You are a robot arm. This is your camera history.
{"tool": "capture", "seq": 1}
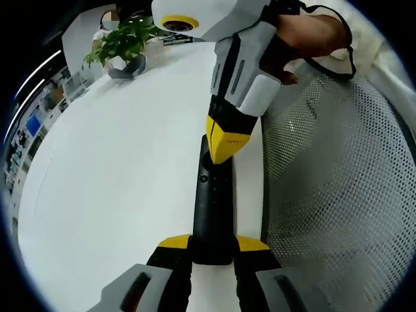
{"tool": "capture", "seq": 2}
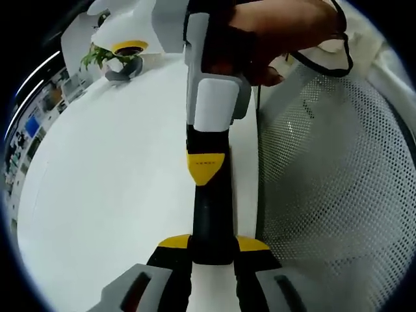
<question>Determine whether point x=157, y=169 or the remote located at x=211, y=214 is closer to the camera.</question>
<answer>remote located at x=211, y=214</answer>
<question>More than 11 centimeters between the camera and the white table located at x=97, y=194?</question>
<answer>Yes</answer>
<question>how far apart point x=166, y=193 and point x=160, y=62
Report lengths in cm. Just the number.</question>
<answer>61.7</answer>
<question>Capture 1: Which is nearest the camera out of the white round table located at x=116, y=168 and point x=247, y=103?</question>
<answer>point x=247, y=103</answer>
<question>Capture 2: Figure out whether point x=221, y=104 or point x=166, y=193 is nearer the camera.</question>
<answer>point x=221, y=104</answer>
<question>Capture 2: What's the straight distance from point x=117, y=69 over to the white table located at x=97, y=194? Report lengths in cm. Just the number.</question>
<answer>59.6</answer>
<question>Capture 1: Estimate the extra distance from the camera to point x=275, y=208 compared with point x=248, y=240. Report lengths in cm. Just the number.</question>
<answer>5.4</answer>
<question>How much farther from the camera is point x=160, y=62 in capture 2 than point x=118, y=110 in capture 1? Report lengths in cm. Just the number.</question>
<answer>19.3</answer>
